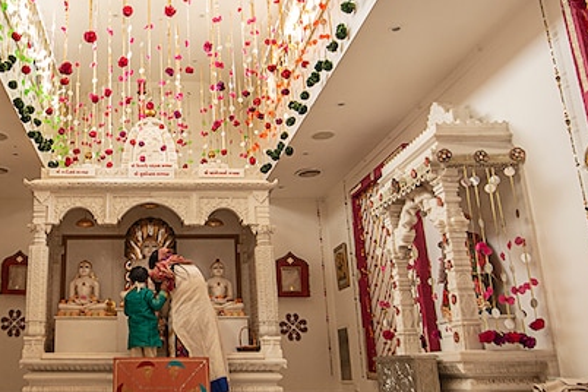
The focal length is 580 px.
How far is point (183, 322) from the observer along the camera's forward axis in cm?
618

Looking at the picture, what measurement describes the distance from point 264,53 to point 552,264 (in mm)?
5125

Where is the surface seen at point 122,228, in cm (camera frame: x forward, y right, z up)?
(846, -263, -50)

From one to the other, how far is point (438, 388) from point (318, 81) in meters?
3.39

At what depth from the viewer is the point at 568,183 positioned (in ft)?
16.1

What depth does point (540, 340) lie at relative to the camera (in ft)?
16.8

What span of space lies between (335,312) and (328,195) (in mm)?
1933

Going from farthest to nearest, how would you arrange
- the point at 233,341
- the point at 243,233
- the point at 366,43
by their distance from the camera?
the point at 243,233 > the point at 233,341 > the point at 366,43

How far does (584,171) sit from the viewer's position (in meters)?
4.77

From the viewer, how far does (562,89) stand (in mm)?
4989

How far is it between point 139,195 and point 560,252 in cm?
466

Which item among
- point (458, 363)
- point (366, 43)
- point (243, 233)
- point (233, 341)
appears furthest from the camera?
point (243, 233)

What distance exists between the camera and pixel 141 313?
6105 mm

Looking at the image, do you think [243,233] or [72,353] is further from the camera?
[243,233]

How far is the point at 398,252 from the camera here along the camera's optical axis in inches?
233

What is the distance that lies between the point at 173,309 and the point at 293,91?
3153mm

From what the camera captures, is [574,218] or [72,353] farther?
[72,353]

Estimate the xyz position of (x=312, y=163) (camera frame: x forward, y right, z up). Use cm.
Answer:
(873, 20, 47)

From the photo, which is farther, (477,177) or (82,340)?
(82,340)

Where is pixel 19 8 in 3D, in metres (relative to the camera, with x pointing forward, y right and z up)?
(6.12, -3.08, 2.12)

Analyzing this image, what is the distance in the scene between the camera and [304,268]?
9656 mm

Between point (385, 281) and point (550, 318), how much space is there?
9.30 feet

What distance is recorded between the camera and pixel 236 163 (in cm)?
928
